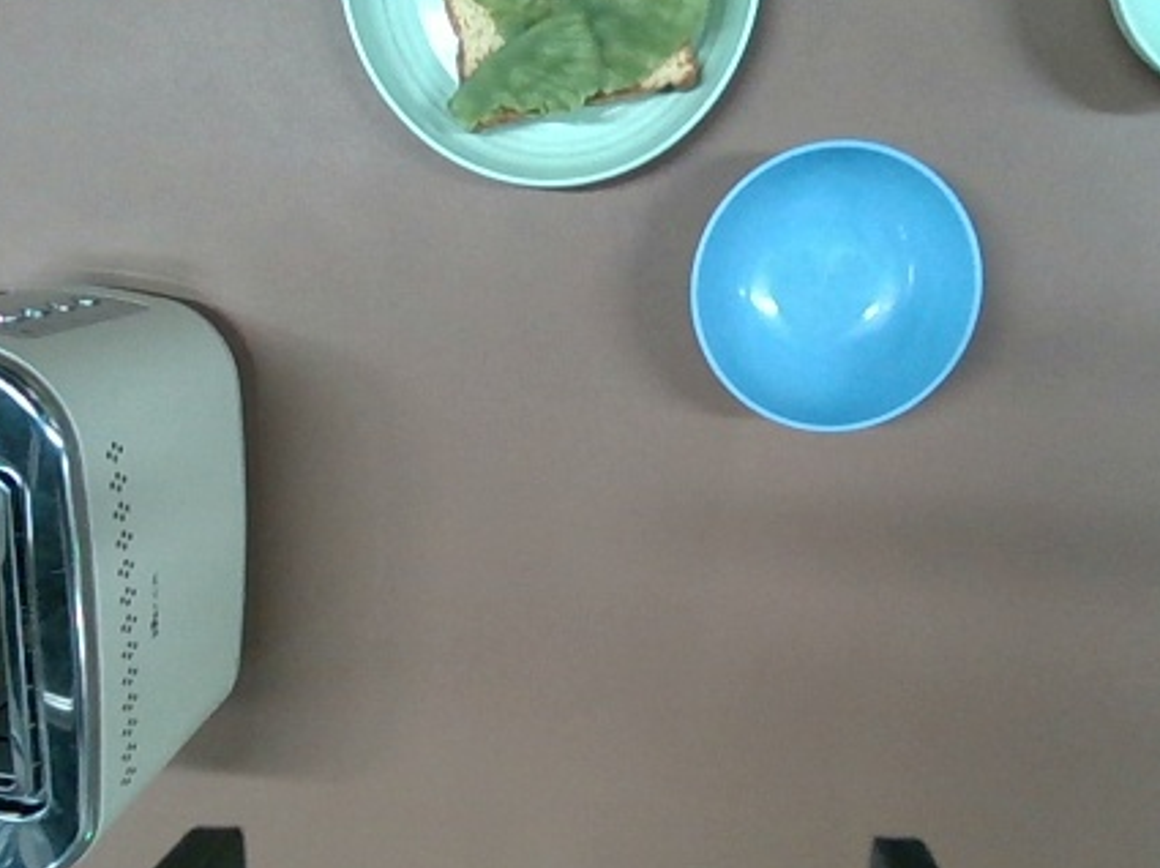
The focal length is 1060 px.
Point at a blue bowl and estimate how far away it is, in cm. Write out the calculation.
Position in the image: (839, 263)
Edge pixels: (691, 285), (981, 285)
Span in the image = 981 − 691 = 290 px
Real span ≈ 13.4 cm
Depth = focal length × real span ÷ span in the image = 1060 × 13.4 ÷ 290 = 49.0 cm
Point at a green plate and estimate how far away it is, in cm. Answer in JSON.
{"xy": [394, 12], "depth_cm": 51.0}
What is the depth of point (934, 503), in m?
0.575
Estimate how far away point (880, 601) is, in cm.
59.3
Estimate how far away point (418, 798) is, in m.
0.653
